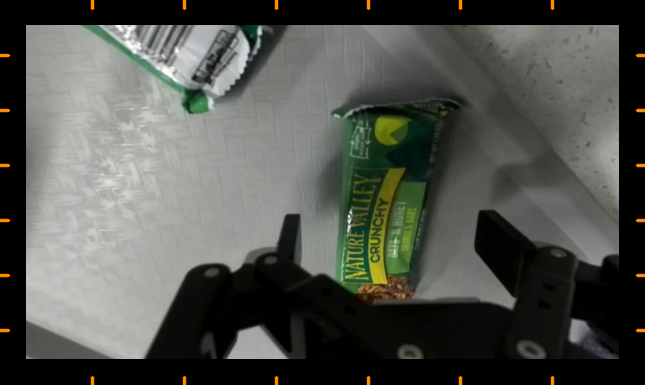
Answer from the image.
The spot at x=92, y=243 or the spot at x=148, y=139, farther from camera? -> The spot at x=92, y=243.
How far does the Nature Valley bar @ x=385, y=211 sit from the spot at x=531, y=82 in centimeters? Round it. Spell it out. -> Nine centimetres.
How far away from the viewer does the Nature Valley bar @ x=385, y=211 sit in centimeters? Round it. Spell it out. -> Sixteen centimetres.
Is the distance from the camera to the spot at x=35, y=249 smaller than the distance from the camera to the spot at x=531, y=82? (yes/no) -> No.
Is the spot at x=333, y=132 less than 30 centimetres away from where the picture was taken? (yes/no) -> Yes.
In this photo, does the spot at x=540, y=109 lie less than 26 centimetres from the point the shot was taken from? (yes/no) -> Yes.
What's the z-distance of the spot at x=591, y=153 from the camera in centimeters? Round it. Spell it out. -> Eighteen centimetres.
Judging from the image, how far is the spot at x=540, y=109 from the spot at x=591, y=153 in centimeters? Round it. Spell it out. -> Four centimetres.
